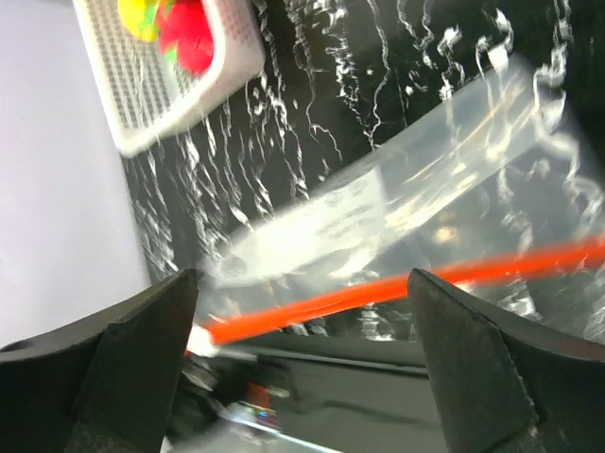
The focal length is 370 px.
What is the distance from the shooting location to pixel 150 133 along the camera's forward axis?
1.512ft

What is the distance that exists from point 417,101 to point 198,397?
456mm

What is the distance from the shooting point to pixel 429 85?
1.125ft

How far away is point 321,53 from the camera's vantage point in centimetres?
40.9

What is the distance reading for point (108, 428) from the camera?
85 mm

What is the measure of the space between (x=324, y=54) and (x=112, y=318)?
0.388 metres

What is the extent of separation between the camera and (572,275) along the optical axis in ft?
0.977

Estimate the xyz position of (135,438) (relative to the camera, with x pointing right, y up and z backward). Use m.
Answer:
(-0.046, -0.056, -0.098)

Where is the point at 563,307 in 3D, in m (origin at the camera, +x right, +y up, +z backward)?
(0.215, -0.064, -0.305)

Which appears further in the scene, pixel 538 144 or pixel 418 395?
pixel 418 395

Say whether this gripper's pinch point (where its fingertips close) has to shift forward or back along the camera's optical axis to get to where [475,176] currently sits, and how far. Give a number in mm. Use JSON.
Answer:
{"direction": "forward", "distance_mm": 183}

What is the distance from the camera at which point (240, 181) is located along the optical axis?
0.526 metres

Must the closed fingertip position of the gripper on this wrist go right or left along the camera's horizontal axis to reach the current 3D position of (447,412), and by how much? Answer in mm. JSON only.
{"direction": "right", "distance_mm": 45}

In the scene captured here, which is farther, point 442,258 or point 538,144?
point 442,258

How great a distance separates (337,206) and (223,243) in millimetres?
222

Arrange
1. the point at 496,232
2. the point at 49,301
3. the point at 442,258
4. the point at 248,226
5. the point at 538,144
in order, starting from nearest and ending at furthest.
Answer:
1. the point at 538,144
2. the point at 496,232
3. the point at 442,258
4. the point at 248,226
5. the point at 49,301

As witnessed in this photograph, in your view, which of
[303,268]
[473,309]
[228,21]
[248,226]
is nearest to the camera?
[473,309]

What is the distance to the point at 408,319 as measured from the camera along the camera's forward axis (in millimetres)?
397

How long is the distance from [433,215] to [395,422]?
0.810 ft

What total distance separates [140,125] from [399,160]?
383 mm

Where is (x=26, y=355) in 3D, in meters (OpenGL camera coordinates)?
(-0.051, -0.023, -0.067)

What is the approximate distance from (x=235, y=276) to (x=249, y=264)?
4.0cm

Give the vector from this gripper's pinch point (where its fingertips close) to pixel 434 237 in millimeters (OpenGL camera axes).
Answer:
(128, 13, -215)

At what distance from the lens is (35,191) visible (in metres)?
0.655

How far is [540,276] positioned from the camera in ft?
1.026

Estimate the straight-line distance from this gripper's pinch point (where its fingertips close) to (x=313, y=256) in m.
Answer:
0.317

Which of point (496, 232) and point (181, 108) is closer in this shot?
point (496, 232)
